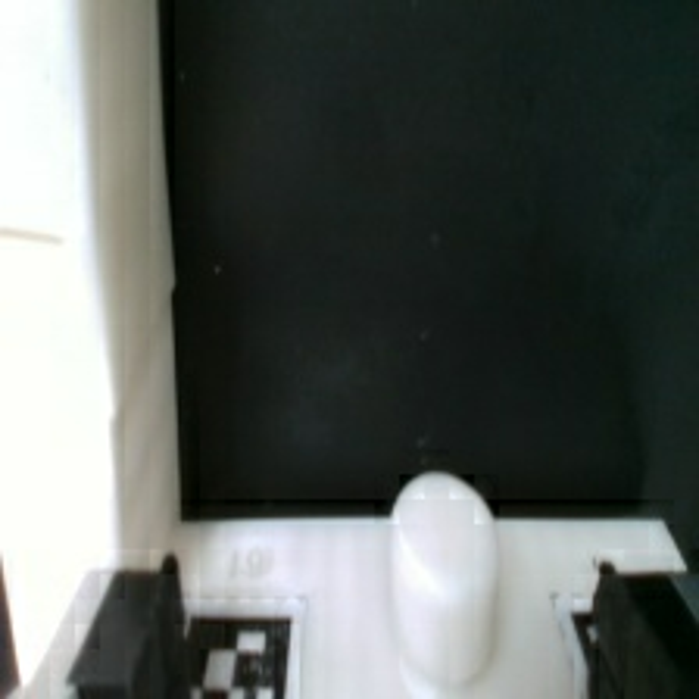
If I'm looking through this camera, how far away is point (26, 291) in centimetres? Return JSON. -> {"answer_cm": 7.5}
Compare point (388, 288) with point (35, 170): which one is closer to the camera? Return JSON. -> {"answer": "point (35, 170)"}
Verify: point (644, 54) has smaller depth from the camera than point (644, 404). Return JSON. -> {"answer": true}
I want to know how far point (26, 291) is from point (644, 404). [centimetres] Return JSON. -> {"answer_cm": 12.5}
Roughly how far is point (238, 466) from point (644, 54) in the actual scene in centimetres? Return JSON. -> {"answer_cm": 9.9}
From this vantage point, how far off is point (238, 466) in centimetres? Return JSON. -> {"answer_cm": 11.9}
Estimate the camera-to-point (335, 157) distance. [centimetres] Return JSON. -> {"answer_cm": 10.0}
